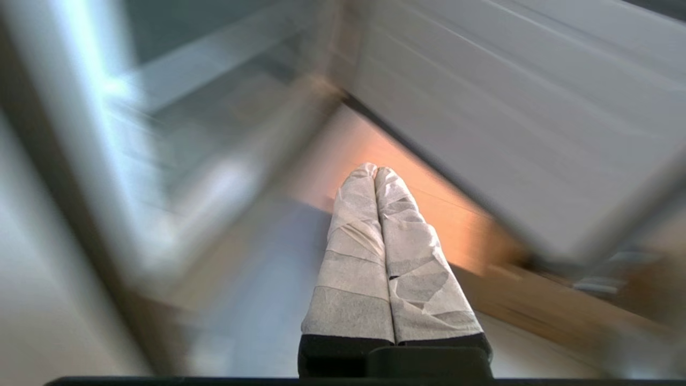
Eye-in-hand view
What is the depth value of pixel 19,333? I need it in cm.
25.3 centimeters
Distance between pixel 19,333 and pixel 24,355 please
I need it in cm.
2.6 centimeters
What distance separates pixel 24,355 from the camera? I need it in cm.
26.5 centimeters
